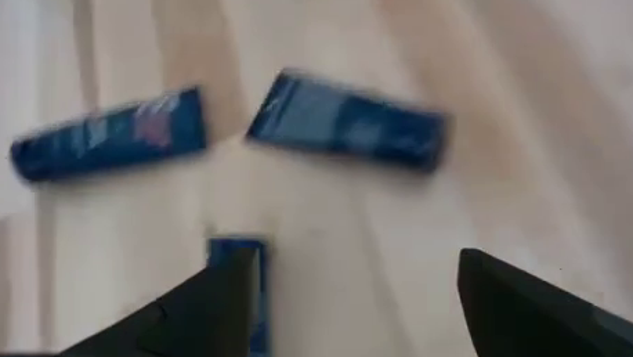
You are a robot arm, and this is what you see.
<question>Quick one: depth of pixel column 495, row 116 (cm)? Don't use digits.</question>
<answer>twenty-two centimetres</answer>
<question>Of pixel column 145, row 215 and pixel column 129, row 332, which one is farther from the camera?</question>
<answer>pixel column 145, row 215</answer>
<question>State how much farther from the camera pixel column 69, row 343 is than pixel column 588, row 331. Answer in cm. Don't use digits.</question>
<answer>sixteen centimetres</answer>
